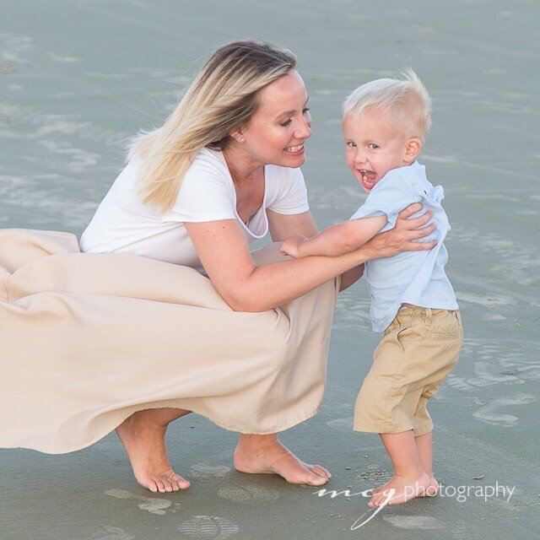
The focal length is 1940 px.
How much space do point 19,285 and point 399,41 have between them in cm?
1014

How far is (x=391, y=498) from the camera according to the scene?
534cm

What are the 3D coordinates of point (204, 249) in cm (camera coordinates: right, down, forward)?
(-19, -6, 560)

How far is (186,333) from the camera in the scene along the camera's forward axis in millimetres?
5429

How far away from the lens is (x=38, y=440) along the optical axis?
17.6ft

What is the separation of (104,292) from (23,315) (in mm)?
264

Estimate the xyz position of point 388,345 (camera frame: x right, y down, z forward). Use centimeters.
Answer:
(34, 21, 551)

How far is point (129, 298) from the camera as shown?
556cm

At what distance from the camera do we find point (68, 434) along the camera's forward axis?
5393 mm

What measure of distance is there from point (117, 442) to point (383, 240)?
4.52 ft

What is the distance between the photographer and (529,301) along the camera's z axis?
8597 mm

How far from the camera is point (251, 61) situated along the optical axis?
5763 millimetres

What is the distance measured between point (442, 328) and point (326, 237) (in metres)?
0.42

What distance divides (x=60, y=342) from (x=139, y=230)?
64 cm

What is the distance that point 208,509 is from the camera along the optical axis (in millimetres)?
5339

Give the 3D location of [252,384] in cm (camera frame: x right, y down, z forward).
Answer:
(-5, 32, 545)

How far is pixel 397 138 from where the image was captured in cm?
558

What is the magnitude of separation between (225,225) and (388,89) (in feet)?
1.99
